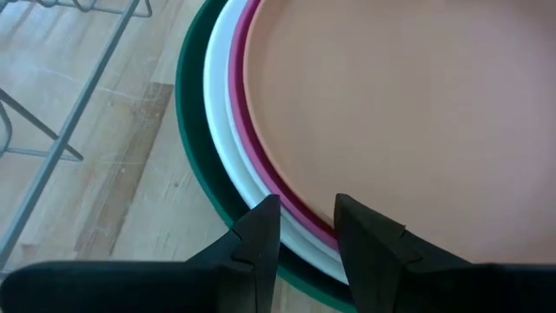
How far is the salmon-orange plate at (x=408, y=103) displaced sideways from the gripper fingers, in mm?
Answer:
53 millimeters to the right
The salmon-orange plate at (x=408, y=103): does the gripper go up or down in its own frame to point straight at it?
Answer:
up
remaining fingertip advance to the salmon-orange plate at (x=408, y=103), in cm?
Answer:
4.3 centimeters
